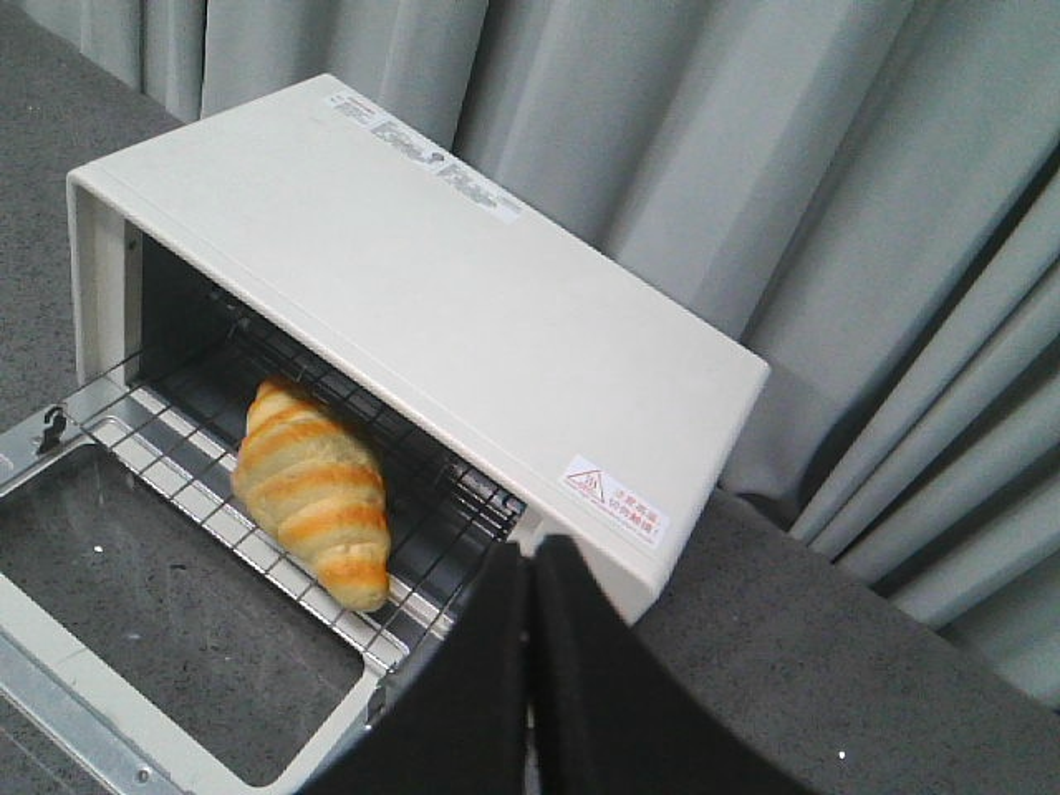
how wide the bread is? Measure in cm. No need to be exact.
Around 7 cm across.

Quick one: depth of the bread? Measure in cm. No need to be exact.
About 44 cm.

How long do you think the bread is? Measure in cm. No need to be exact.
Roughly 11 cm.

